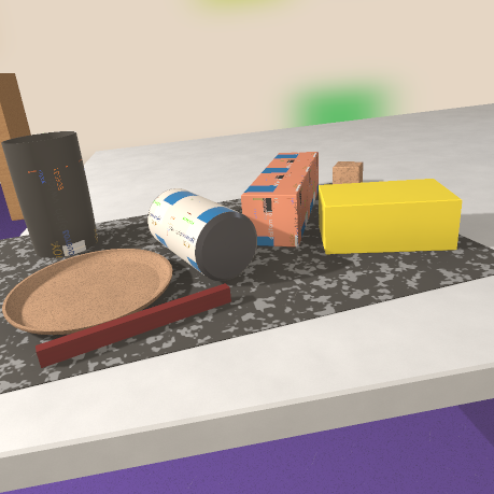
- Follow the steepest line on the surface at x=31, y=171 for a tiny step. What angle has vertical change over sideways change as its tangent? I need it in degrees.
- Approx. 90°
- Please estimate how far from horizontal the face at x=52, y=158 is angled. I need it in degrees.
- Approx. 90°
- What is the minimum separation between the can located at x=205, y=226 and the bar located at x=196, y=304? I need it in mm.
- Approx. 21 mm
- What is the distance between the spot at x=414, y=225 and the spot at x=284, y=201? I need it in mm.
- Approx. 126 mm
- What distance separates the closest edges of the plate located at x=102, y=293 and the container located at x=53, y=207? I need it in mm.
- Approx. 37 mm
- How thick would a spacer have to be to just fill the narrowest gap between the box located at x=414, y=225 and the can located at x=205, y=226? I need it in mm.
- Approx. 70 mm
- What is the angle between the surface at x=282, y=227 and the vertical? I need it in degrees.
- Approx. 0°
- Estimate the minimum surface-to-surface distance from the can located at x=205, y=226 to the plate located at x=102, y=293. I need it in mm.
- Approx. 10 mm
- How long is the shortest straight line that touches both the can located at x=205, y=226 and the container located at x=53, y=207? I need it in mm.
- Approx. 84 mm
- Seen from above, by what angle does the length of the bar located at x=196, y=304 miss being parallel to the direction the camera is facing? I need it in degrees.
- Approx. 63°
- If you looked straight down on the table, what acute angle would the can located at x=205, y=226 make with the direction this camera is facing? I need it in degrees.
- Approx. 32°
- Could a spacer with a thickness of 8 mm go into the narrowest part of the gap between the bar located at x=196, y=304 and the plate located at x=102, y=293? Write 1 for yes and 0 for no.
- 0
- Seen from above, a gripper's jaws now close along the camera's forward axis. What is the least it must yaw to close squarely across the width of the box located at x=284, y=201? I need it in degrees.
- Approx. 75°
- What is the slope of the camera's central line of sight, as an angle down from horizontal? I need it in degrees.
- Approx. 24°
